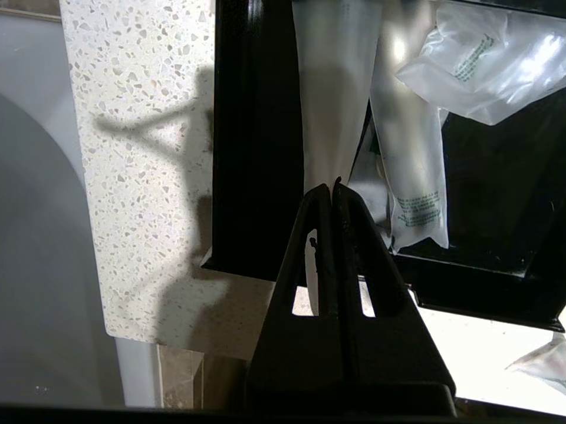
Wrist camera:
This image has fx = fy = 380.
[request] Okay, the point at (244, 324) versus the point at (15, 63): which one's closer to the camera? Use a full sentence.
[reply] Of the point at (244, 324) and the point at (15, 63), the camera is closer to the point at (244, 324).
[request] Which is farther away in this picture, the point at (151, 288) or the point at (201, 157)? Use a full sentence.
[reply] Between the point at (151, 288) and the point at (201, 157), the object deeper in the scene is the point at (151, 288).
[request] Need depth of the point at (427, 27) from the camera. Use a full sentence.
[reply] Along the camera's viewing axis, the point at (427, 27) is 0.168 m out.
